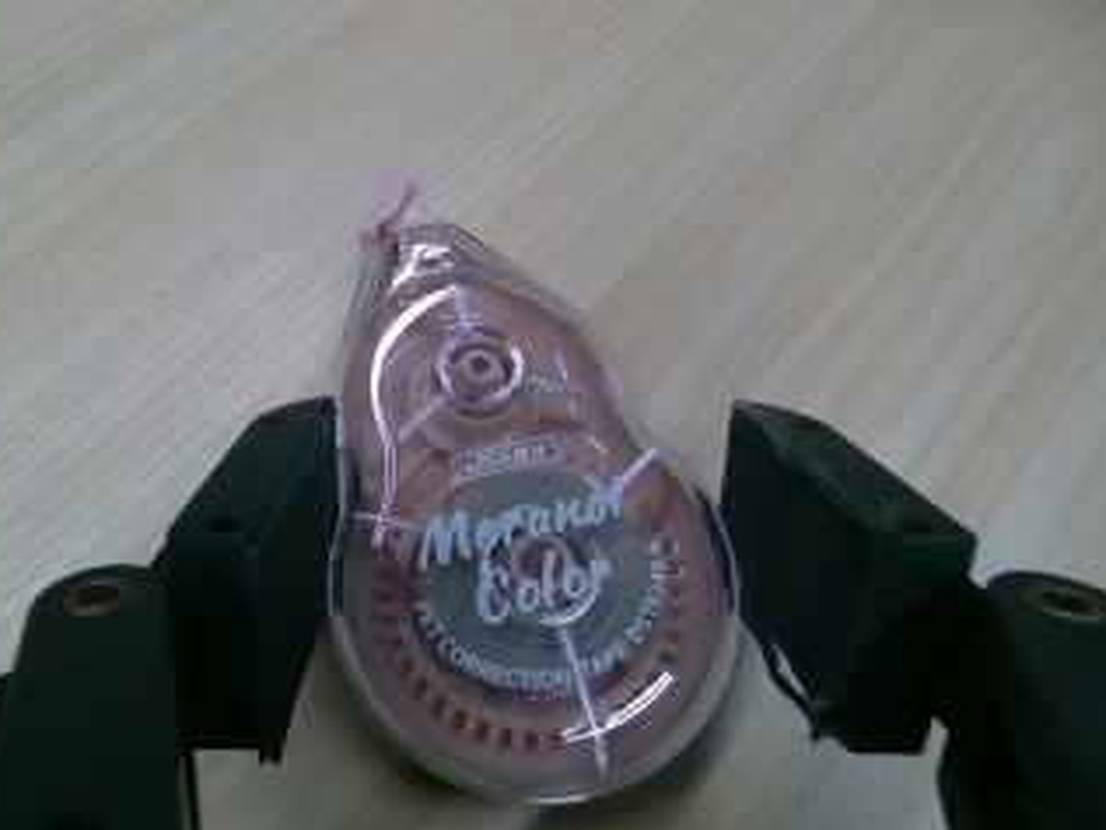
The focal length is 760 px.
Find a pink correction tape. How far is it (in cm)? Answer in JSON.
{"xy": [533, 586], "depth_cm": 8.0}
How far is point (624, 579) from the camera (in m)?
0.081
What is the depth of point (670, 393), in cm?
12.2
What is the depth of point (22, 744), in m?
0.050
